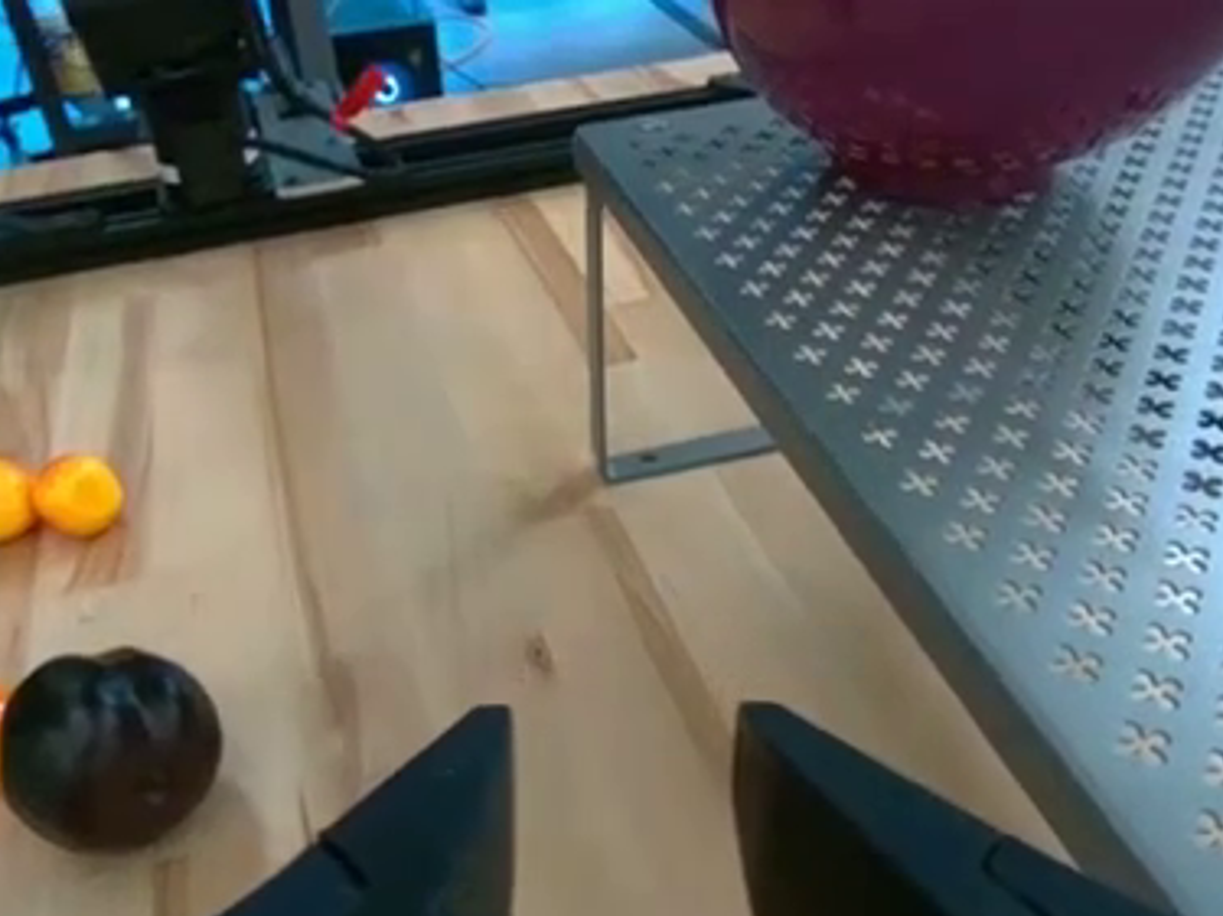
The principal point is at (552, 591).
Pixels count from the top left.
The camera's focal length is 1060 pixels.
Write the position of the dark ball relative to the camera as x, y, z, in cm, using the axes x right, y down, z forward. (-11.5, 4.0, 28.2)
